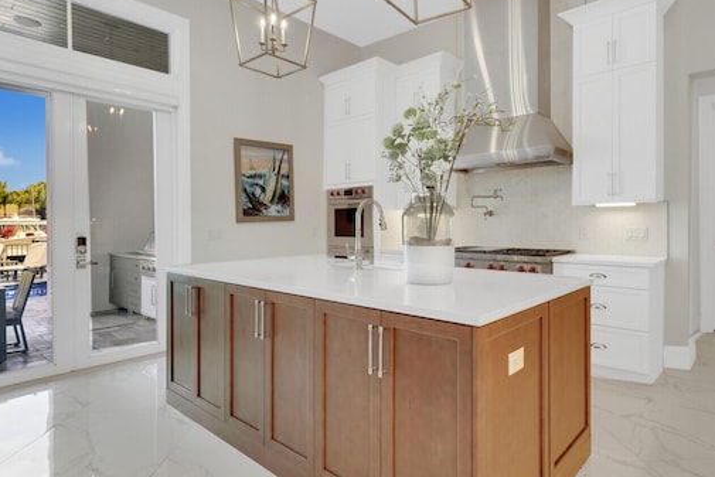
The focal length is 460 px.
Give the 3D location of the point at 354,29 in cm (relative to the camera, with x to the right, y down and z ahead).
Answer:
(-2, -246, 545)

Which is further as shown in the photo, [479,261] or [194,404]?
[479,261]

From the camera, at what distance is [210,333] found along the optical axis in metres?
2.51

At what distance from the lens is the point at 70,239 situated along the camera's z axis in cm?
374

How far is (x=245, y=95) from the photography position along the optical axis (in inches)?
187

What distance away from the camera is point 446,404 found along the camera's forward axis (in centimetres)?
140

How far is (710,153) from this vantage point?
4.76 meters

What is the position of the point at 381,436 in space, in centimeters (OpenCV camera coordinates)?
(9, 69, 158)

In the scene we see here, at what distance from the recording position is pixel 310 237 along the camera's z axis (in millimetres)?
5408

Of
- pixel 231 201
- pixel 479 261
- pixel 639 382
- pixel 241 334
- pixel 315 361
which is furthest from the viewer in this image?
pixel 231 201

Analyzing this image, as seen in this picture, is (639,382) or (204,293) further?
(639,382)

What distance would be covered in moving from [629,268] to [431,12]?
344 centimetres

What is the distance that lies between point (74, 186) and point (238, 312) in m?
2.32

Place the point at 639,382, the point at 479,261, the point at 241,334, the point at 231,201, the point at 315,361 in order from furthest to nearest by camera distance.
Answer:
the point at 231,201
the point at 479,261
the point at 639,382
the point at 241,334
the point at 315,361

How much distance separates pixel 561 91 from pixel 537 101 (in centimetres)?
39

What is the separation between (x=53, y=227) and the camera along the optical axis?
367 centimetres

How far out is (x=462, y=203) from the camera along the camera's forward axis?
4885 millimetres

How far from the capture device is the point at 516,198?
446 centimetres

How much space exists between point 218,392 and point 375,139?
10.5 feet

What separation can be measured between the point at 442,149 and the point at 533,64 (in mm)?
2721

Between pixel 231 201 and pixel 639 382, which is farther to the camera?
pixel 231 201

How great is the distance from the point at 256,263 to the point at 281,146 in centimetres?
243

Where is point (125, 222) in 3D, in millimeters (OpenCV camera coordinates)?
(-1993, -130, 4095)
